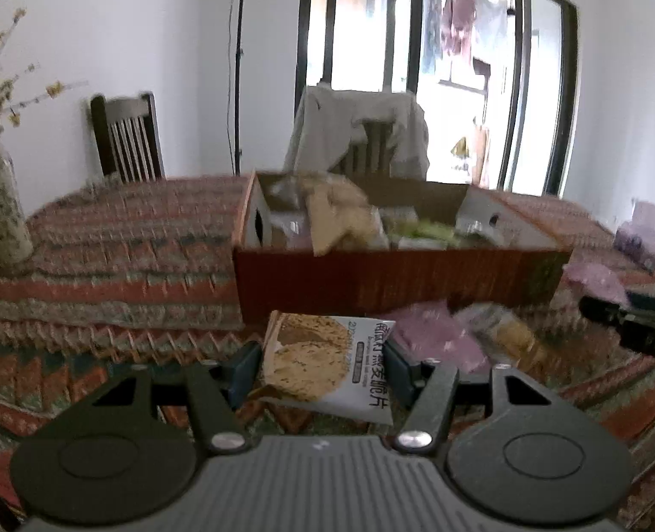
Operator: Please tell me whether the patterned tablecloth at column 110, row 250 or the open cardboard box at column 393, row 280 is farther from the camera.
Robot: patterned tablecloth
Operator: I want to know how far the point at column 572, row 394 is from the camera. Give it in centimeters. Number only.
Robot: 18.6
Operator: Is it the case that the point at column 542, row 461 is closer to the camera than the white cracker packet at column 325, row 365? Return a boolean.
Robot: true
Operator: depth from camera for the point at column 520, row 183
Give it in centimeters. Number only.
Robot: 243.5
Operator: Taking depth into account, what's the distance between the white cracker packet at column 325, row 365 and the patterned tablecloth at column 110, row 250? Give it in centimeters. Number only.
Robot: 35.4
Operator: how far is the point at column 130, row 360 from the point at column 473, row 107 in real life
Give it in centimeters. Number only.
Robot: 417.9
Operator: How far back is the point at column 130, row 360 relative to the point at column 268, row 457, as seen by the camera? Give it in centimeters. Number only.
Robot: 14.6
